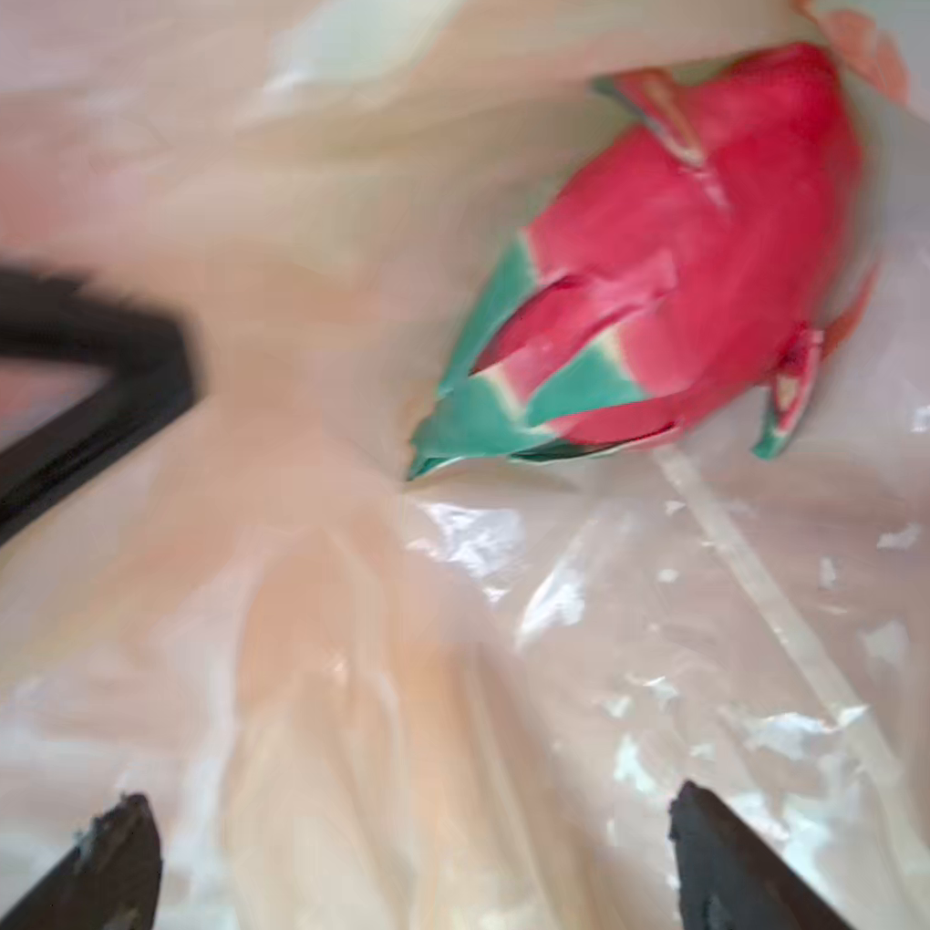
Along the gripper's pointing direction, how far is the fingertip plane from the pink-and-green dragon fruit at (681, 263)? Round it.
Estimated 4 in.
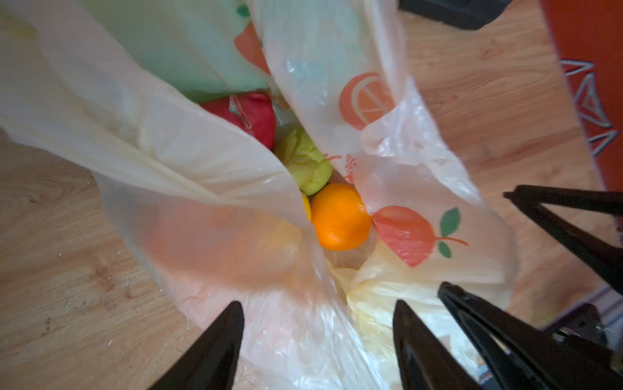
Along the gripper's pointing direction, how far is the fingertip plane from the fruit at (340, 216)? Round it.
Estimated 5 in.
